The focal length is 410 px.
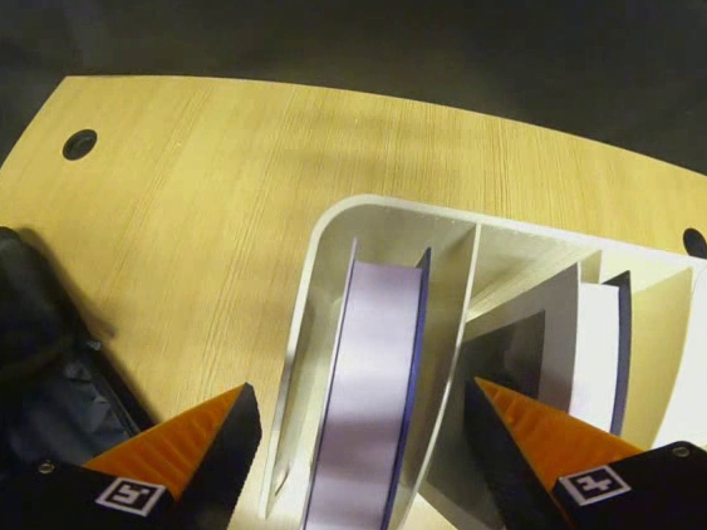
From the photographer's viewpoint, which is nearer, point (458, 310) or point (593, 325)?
point (593, 325)

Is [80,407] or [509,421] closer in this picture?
[509,421]

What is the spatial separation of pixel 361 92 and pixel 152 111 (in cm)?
27.5

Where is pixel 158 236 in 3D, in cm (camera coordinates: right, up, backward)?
(-20.3, 3.0, -38.5)

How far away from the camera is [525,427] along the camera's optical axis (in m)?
0.112

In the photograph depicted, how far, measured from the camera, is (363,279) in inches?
5.74

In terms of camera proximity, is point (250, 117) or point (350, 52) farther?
point (250, 117)

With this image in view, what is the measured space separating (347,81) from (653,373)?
0.435 metres

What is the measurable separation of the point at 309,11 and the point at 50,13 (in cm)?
33.4

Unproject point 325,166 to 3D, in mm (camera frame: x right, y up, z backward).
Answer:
(-29, 119, -416)

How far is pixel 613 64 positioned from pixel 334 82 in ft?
0.996

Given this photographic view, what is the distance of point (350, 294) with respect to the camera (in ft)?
0.473

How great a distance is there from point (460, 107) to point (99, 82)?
0.530 m

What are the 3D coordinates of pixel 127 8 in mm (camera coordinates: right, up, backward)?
(-243, 304, -292)

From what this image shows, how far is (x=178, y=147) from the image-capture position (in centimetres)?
42.4

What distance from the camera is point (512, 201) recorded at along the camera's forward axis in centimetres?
41.0

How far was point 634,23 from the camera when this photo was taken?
20.5cm

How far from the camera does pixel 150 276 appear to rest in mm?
370

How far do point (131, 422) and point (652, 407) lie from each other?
40.0 cm

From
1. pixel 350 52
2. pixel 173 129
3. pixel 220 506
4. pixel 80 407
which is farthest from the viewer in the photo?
pixel 173 129

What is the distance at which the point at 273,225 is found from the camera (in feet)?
1.282

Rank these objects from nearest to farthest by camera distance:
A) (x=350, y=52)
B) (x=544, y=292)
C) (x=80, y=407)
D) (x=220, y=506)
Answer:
1. (x=220, y=506)
2. (x=544, y=292)
3. (x=80, y=407)
4. (x=350, y=52)

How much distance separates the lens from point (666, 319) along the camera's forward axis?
213 millimetres
